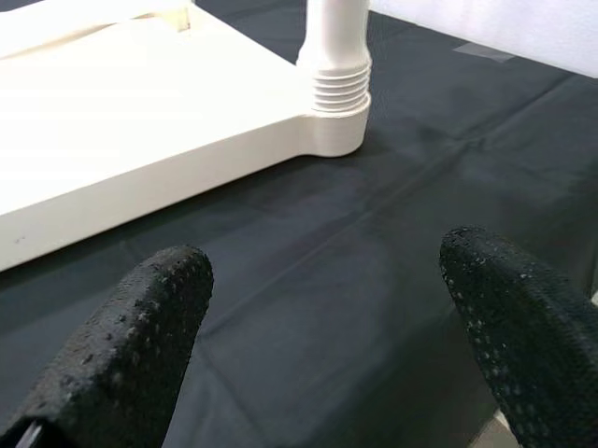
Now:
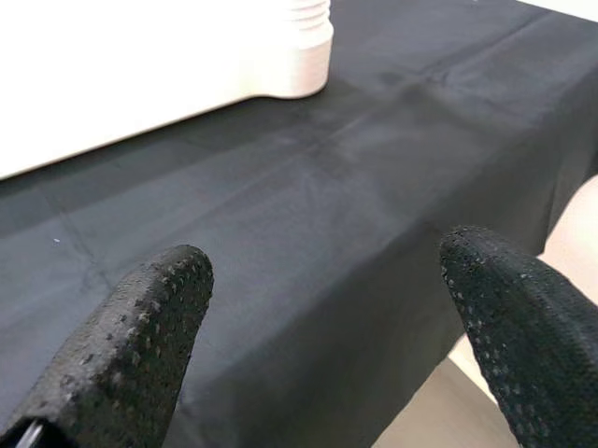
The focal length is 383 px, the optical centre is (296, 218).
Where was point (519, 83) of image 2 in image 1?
[552, 150]
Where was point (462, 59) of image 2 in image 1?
[495, 124]
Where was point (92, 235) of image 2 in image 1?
hidden
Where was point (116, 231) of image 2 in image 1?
hidden
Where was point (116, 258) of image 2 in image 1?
hidden
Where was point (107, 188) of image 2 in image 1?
hidden
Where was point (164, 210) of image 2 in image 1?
[224, 271]
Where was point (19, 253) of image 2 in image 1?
hidden
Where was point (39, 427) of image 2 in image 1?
on the gripper
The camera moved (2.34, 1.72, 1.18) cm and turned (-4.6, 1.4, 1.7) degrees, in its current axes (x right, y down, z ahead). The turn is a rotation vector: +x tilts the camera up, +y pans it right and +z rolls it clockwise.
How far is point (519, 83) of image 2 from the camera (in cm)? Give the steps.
In image 1: (552, 150)
Lens distortion: small
With the camera's turn undone = (552, 150) rotated by (4.6, -1.4, -1.7) degrees = (541, 112)
Parallax in y = 112 - 83 = 29 px
Pixels from centre = 112 - 218 = -106 px
Depth = (focal length · move down - pixels from centre · move ahead) / parallax = (383 · 1.72 - (-106) · 1.18) / 29 = (658.76 - (-125.08)) / 29 = 783.84 / 29 = 27.0 cm
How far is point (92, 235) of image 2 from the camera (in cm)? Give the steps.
In image 1: hidden, so can't triangulate
Estimated depth ≈ 18.6 cm
